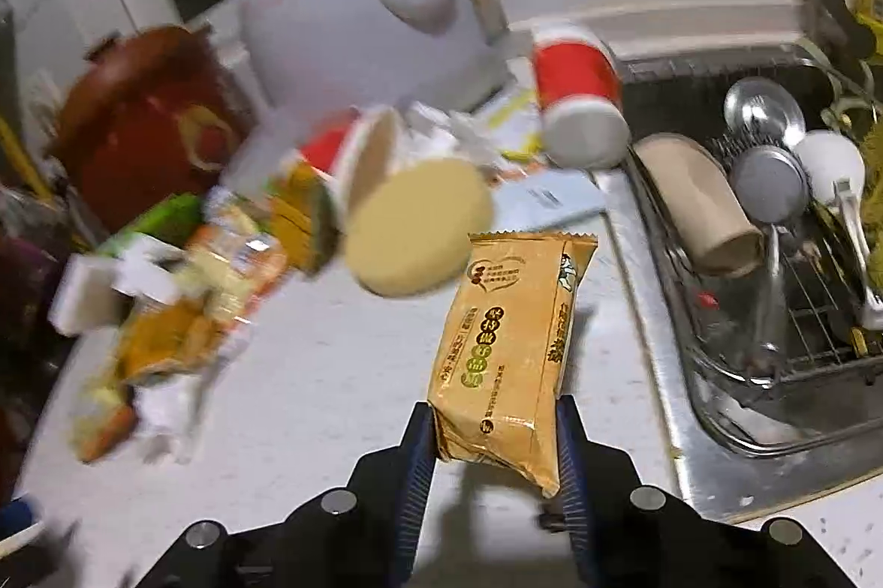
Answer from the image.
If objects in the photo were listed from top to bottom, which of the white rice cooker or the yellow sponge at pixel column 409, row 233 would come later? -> The yellow sponge.
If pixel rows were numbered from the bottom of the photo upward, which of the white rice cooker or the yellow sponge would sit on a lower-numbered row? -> The yellow sponge.
